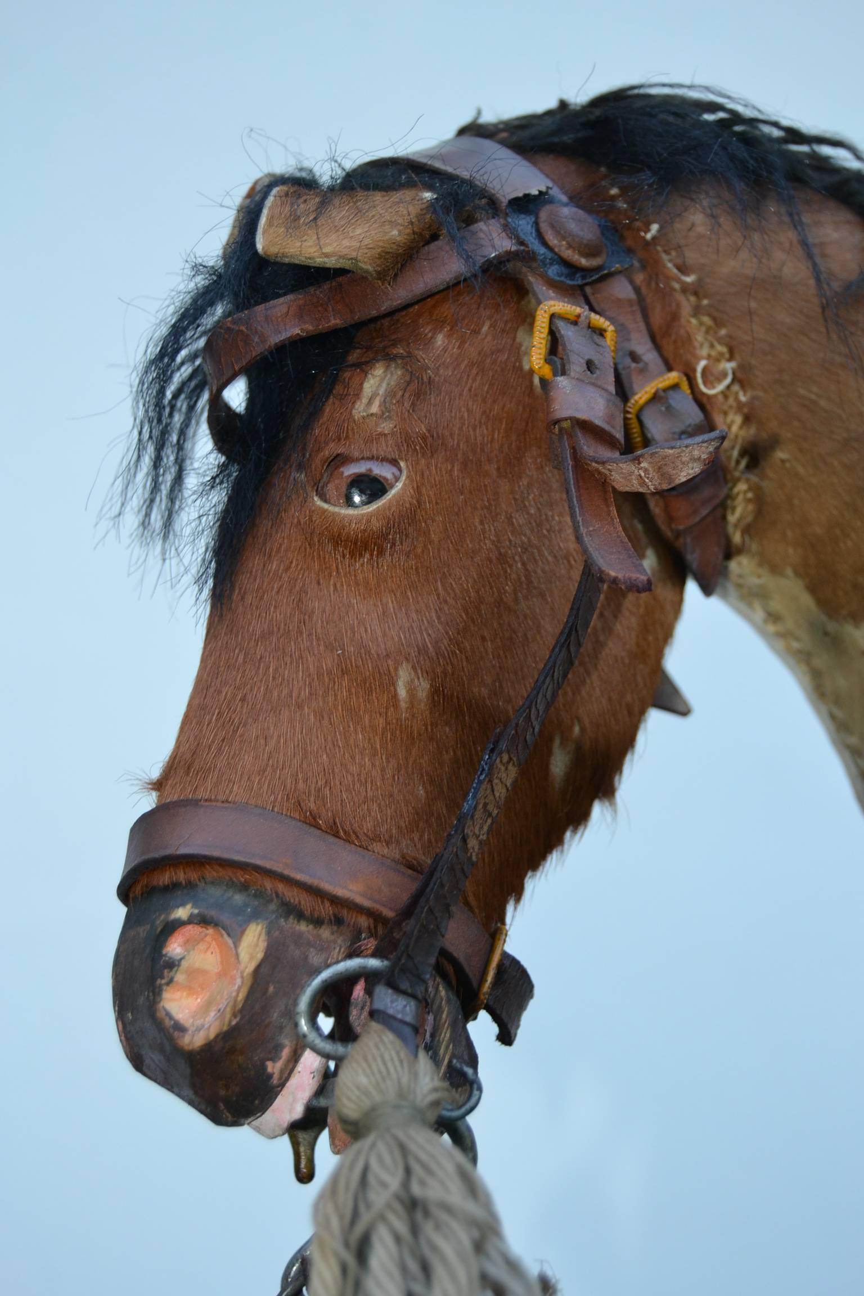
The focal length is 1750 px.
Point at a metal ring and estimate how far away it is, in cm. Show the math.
Position in the image: (314, 995)
Endpoints: (307, 1047), (355, 958)
Apparent size = √((355 - 307)² + (1047 - 958)²) = 101 px
Actual size ≈ 2.8 cm
Depth = focal length × actual size / apparent size = 1750 × 2.8 / 101 = 48.5 cm
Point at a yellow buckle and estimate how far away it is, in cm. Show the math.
Position in the image: (490, 970)
Endpoints: (472, 1020), (503, 923)
Apparent size = √((503 - 472)² + (1020 - 923)²) = 102 px
Actual size ≈ 3.2 cm
Depth = focal length × actual size / apparent size = 1750 × 3.2 / 102 = 54.9 cm
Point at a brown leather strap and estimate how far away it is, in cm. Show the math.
Position in the image: (481, 811)
Endpoints: (379, 1017), (597, 578)
Apparent size = √((597 - 379)² + (1017 - 578)²) = 490 px
Actual size ≈ 14.5 cm
Depth = focal length × actual size / apparent size = 1750 × 14.5 / 490 = 51.8 cm
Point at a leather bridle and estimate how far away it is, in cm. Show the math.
Position in the image: (591, 480)
Endpoints: (377, 1017), (578, 207)
Apparent size = √((578 - 377)² + (1017 - 207)²) = 835 px
Actual size ≈ 26.4 cm
Depth = focal length × actual size / apparent size = 1750 × 26.4 / 835 = 55.3 cm
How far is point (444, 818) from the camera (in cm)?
53.2
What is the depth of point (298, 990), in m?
0.49
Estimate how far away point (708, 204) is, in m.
0.61
